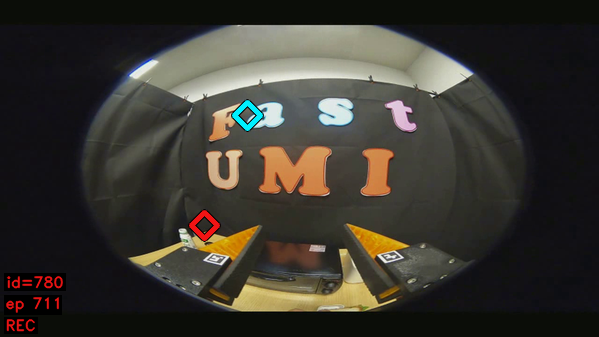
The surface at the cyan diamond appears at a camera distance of 84.9 centimeters.
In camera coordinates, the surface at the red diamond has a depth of 91.6 centimeters.
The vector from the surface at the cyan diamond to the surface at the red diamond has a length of 95.4 centimeters.
